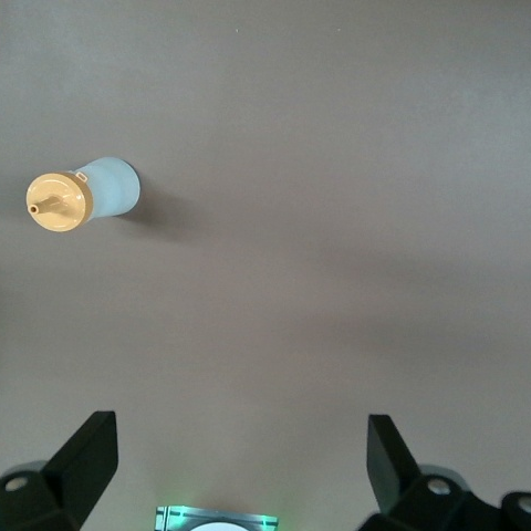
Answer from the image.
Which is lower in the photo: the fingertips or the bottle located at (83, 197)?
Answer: The fingertips are lower in the photo.
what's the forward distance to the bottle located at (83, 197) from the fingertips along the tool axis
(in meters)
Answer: 0.234 meters ahead.
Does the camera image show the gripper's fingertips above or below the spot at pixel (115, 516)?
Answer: In the camera image, the gripper's fingertips are above the spot at pixel (115, 516).
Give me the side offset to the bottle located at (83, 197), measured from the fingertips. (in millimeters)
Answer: Probably 158 millimeters to the left.
